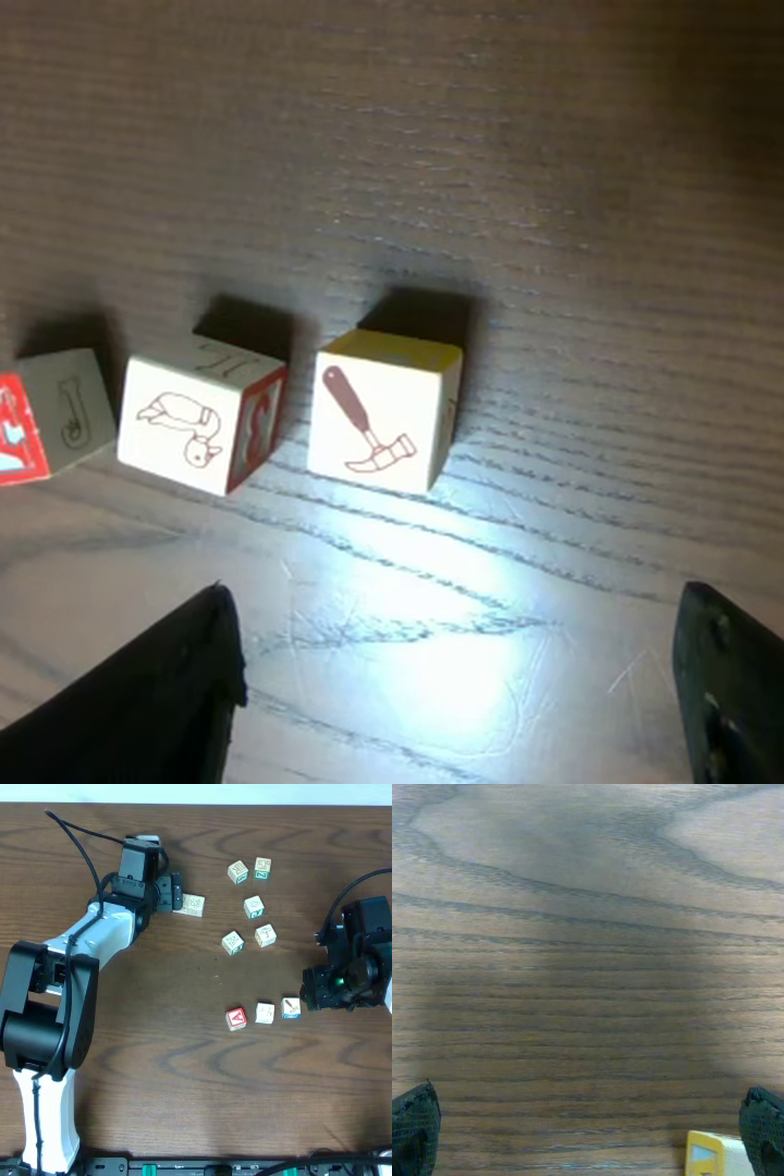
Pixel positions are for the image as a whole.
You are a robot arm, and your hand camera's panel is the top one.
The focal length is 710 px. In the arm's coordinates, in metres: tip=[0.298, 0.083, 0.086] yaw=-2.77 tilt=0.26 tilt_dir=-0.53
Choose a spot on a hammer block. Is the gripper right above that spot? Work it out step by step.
Hammer block: pixel (388, 414)
Spot straight below the gripper: (508, 439)
Offset right in the image ≈ -0.026 m
Offset up in the image ≈ 0.013 m
Image right, in the arm's axes = (cos(yaw), sin(yaw)) = (cos(-2.77), sin(-2.77)) = (-0.932, -0.363)
Image up, in the arm's axes = (-sin(yaw), cos(yaw)) = (0.363, -0.932)
Move = offset right × image right + offset up × image up = -0.026 × (-0.932, -0.363) + 0.013 × (0.363, -0.932) = (0.029, -0.003) m
New position = tip + move = (0.298, 0.083) + (0.029, -0.003) = (0.327, 0.080) m
Distance to move = √(0.029² + (-0.003)²) = 0.029 m
Lined up (within 0.02 m)? 0.029 ≥ 0.02, so no
